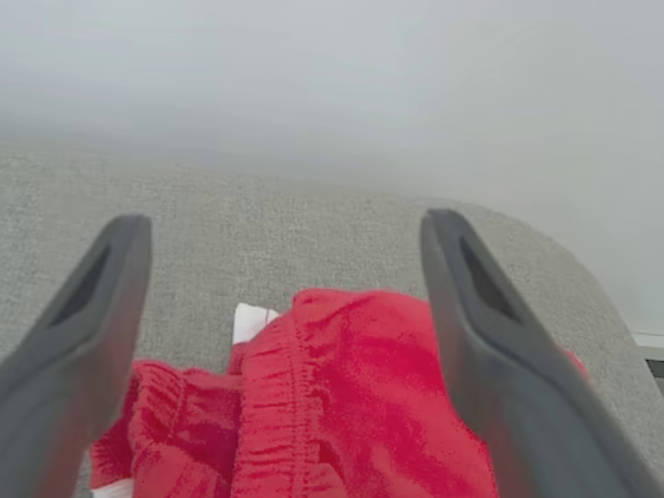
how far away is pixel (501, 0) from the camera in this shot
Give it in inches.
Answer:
15.7 inches
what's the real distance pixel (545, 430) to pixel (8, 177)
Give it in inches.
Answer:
11.3 inches
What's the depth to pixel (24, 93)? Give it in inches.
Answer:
16.5 inches
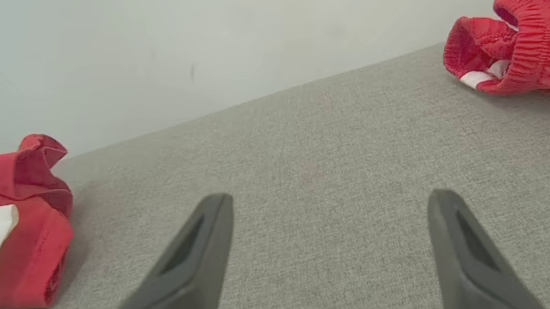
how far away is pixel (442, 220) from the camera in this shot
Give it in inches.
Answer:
3.9 inches
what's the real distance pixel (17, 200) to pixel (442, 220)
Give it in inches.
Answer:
10.5 inches
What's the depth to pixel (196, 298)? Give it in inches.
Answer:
3.5 inches
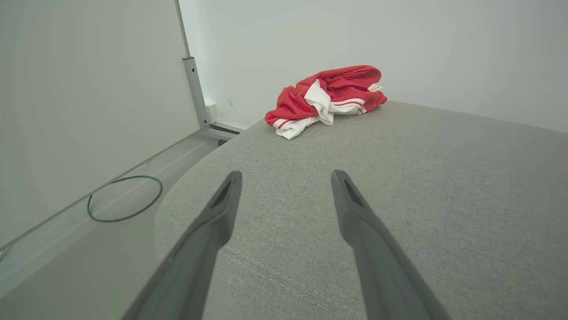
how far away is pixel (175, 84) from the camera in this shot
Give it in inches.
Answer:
33.8 inches
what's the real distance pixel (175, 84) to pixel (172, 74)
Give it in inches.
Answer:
1.5 inches
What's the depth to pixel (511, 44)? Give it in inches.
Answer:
19.7 inches
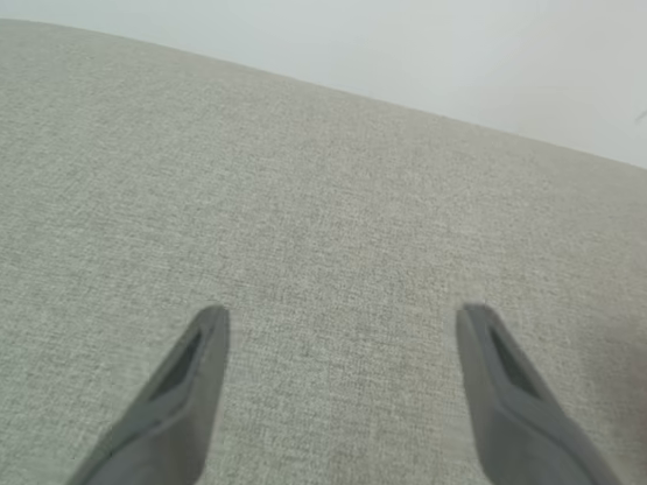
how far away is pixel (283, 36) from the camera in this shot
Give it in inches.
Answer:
22.9 inches
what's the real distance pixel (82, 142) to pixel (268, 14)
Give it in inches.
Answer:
13.6 inches
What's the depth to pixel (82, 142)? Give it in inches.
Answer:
11.0 inches
